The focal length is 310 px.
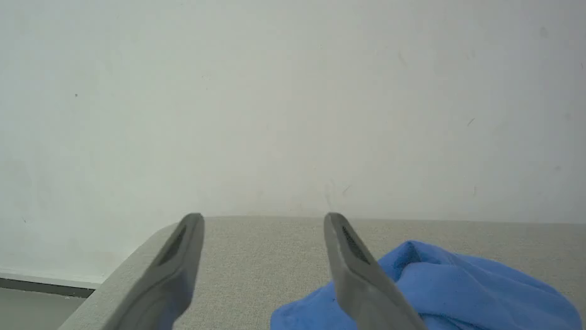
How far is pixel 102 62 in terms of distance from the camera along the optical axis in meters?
0.606

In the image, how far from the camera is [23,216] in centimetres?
79.6

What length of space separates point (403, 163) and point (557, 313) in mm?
377

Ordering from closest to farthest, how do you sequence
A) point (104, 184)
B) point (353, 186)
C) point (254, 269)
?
1. point (254, 269)
2. point (353, 186)
3. point (104, 184)

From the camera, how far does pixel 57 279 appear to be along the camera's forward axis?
2.854ft

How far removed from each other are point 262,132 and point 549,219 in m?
0.555

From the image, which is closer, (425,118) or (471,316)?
(471,316)

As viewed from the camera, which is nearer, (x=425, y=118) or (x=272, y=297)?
(x=272, y=297)

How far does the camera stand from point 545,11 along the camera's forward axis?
47.0 centimetres

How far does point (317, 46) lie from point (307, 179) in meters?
0.241

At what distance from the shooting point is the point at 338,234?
0.309ft

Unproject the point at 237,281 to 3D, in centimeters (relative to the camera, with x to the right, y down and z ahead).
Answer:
(-6.4, 13.2, 33.7)

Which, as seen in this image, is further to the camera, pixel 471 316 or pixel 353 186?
pixel 353 186

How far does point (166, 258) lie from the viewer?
0.260ft

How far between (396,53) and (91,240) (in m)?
0.853

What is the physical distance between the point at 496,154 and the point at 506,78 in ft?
0.409

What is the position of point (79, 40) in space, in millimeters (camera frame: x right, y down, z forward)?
(-418, -246, 597)

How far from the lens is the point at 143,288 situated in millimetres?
68

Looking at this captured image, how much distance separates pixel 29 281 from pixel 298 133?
1018 mm

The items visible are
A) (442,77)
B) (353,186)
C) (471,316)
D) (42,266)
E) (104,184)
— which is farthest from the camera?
(42,266)

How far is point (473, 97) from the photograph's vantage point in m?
0.524

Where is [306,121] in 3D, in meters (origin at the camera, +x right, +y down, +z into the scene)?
(0.024, -0.079, 0.583)

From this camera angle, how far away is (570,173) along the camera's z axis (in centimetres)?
53.5
